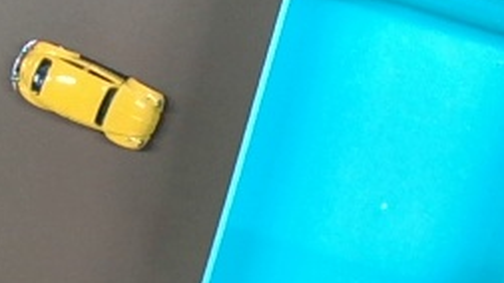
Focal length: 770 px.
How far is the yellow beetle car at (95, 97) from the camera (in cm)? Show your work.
Actual size: about 11.1 cm
Endpoints: (17, 60), (156, 126)
Apparent size = sqrt((156 - 17)^2 + (126 - 60)^2) = 154 px
Distance = focal length * actual size / apparent size = 770 * 11.1 / 154 = 55.5 cm
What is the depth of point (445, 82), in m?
0.565
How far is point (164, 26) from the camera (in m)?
0.564
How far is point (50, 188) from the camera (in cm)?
58.8
